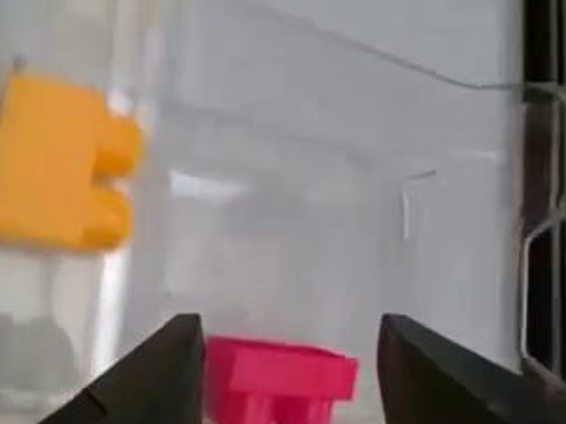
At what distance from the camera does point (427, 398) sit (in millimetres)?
85

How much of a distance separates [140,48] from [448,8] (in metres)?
0.209

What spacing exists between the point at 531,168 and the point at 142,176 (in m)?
0.264

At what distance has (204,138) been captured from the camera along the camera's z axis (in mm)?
304

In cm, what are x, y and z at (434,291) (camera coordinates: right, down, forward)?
(8.7, 4.7, 36.4)

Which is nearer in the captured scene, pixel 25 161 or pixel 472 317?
pixel 25 161

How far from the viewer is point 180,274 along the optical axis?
0.288 meters

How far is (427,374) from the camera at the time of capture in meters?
0.085

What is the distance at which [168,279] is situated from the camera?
11.18 inches

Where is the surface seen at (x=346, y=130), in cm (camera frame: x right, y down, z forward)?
(3.4, -4.5, 34.9)

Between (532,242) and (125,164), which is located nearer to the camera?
(125,164)

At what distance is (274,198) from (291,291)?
0.049 meters

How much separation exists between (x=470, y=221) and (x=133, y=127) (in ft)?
0.732

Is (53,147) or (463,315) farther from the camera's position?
(463,315)

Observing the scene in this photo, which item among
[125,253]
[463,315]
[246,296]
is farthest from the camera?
[463,315]

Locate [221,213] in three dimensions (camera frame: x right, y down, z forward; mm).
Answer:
(-31, 1, 303)

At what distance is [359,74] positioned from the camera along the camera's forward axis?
0.360 m

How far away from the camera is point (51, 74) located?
27.1 centimetres

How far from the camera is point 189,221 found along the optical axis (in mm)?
294

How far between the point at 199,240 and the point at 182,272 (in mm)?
18

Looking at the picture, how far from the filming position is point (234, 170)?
31.0cm

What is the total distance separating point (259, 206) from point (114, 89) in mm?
91

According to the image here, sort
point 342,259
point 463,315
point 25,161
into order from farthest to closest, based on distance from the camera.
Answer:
point 463,315 > point 342,259 > point 25,161
